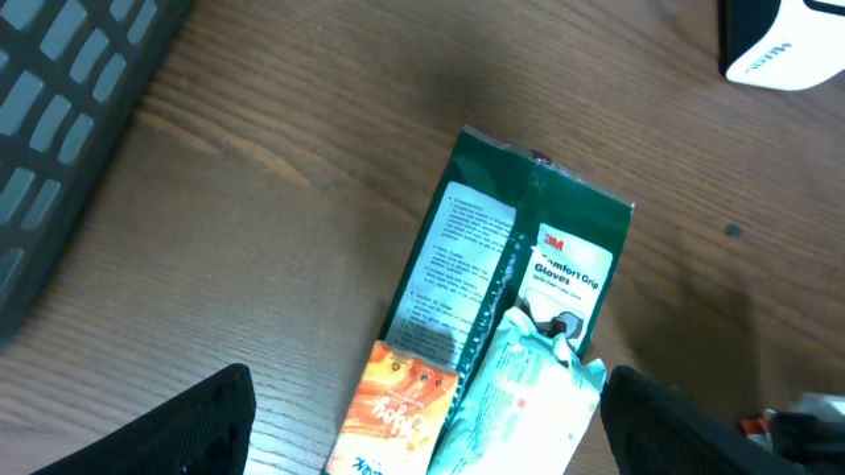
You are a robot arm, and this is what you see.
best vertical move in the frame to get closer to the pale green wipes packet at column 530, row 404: down
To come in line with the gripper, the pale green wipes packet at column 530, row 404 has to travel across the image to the left.
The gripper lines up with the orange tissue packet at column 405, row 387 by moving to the left.
